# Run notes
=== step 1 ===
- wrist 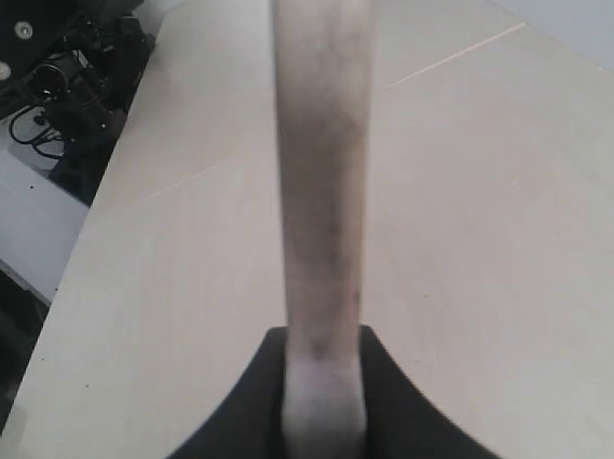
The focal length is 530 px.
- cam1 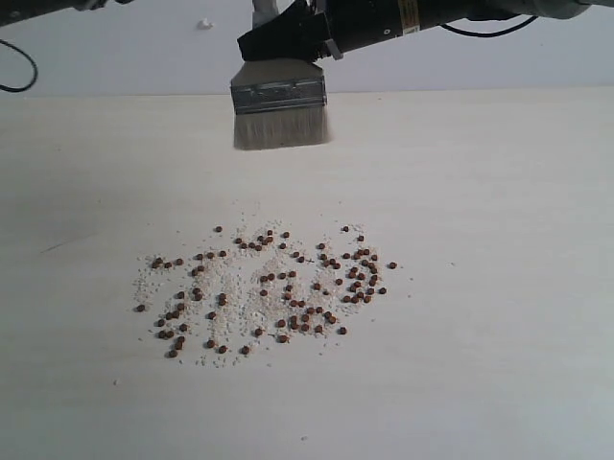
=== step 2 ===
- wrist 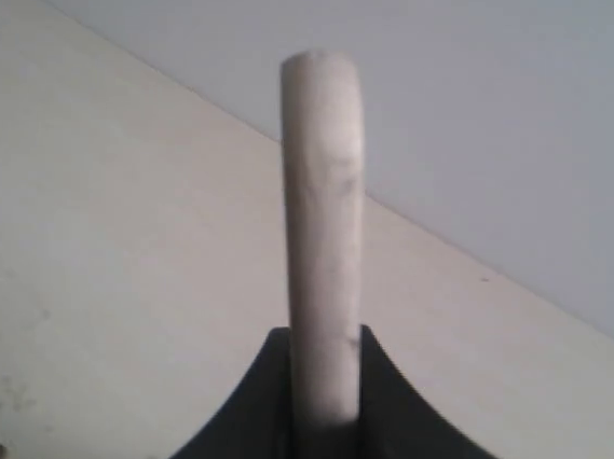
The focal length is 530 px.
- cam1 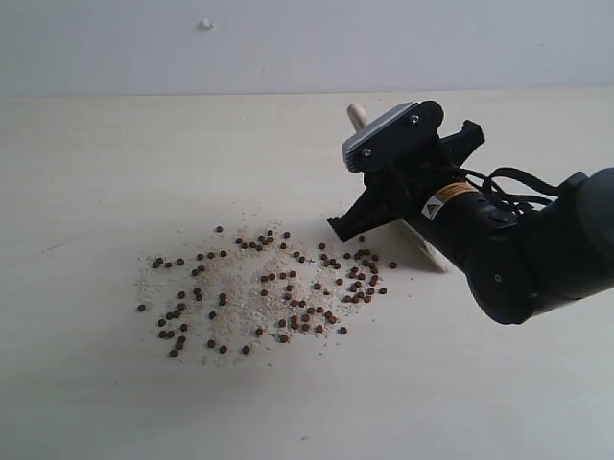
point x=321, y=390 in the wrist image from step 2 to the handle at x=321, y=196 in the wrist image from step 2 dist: 31 millimeters.
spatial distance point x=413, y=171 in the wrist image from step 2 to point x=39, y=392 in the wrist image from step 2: 327 millimeters.
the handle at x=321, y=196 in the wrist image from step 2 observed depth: 75 millimeters.
